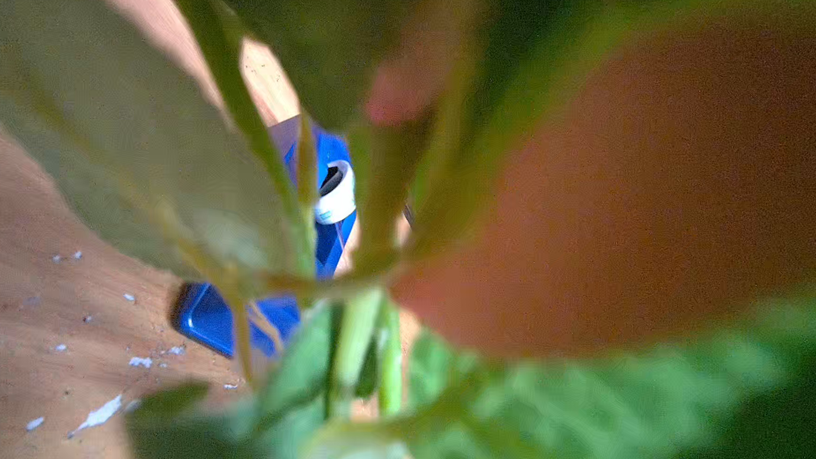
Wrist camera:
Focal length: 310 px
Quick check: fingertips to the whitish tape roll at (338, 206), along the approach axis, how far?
12.0 cm
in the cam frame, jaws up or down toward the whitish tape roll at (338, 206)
up
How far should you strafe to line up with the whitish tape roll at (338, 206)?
left 2.5 cm
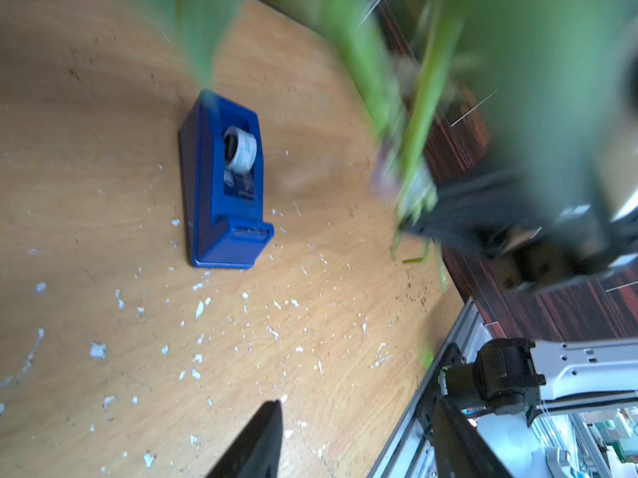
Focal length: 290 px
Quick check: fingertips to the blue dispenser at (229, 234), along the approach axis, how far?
16.0 cm
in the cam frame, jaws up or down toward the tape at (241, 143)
up
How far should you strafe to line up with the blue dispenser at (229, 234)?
left 10.1 cm
